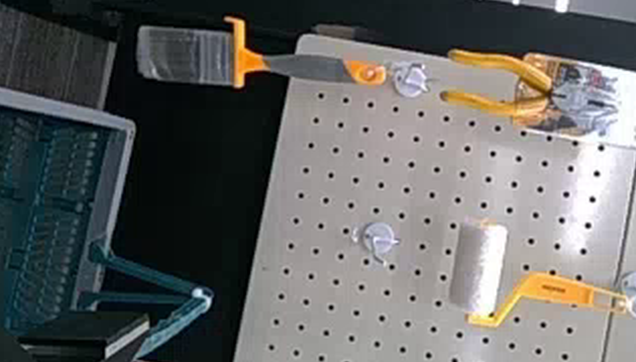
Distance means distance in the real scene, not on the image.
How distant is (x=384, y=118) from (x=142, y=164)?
12.18 inches

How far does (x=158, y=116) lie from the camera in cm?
56.6

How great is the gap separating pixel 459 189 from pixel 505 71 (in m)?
0.140

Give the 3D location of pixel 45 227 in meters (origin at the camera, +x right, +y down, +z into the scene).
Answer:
(-0.253, 0.043, 0.436)

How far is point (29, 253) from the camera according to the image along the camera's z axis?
436mm

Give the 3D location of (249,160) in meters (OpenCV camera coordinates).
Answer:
(-0.082, -0.025, 0.542)

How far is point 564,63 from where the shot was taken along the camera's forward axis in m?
0.380

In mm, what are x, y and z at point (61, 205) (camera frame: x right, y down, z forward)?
(-237, 22, 430)

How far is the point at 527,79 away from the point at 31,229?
0.482m

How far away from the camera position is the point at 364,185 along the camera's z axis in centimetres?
49.3

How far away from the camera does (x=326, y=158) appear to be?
0.500 metres

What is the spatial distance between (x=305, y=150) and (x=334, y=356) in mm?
233

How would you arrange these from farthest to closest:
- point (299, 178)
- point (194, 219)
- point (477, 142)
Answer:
point (194, 219)
point (299, 178)
point (477, 142)

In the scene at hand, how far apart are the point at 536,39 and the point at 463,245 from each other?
0.932ft

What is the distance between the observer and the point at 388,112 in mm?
487

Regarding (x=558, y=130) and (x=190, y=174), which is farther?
(x=190, y=174)

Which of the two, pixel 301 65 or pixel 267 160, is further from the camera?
pixel 267 160

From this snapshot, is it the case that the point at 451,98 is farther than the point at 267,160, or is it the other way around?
the point at 267,160

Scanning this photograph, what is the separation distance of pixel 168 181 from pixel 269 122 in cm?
14.7

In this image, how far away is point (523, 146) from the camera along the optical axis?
0.462m

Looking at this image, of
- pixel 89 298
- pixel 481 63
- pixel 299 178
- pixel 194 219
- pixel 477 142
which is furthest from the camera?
pixel 194 219

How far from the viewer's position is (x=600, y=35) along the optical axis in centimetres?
47.5

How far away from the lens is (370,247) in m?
0.486
